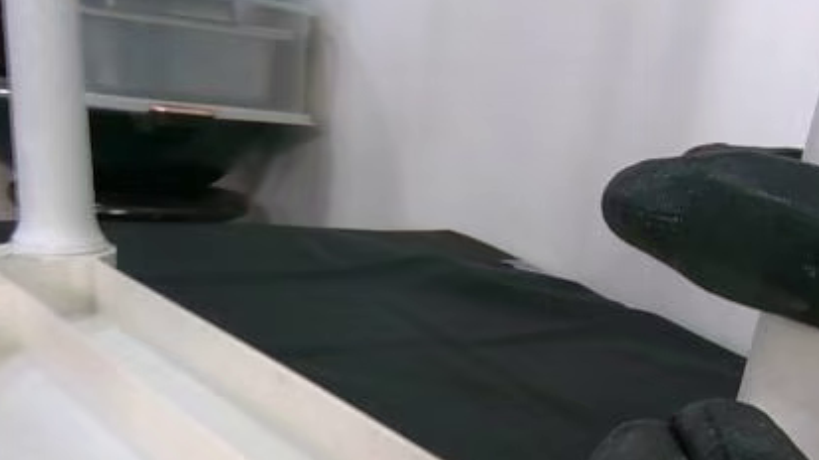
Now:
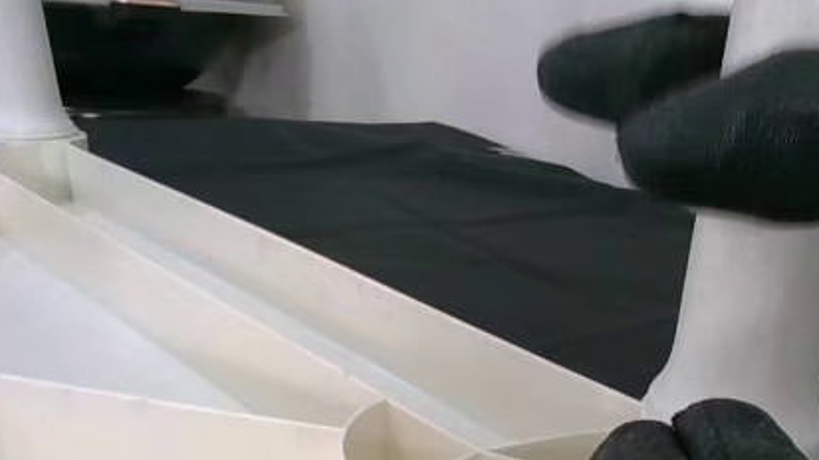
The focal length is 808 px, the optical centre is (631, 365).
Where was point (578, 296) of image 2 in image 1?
[587, 427]
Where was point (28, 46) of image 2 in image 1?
[76, 170]
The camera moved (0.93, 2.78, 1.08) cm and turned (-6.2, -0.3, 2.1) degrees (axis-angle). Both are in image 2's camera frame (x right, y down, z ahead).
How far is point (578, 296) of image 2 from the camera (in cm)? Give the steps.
Match in image 1: (587, 427)
Lens distortion: small
Without the rotation = (587, 427) rotated by (6.2, 0.3, -2.1) degrees = (592, 341)
Shift in y = 341 - 296 = 45 px
Pixels from centre = 341 - 365 = -24 px
Depth = (focal length * move down - pixels from centre * move ahead) / shift = (808 * 2.78 - (-24) * 1.08) / 45 = (2246.24 - (-25.92)) / 45 = 2272.16 / 45 = 50.5 cm
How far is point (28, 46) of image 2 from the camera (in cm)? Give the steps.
Match in image 1: (76, 170)
Lens distortion: small
Without the rotation = (76, 170) rotated by (6.2, 0.3, -2.1) degrees = (56, 97)
Shift in y = 97 - 46 = 51 px
Pixels from centre = 97 - 365 = -268 px
Depth = (focal length * move down - pixels from centre * move ahead) / shift = (808 * 2.78 - (-268) * 1.08) / 51 = (2246.24 - (-289.44)) / 51 = 2535.68 / 51 = 49.7 cm
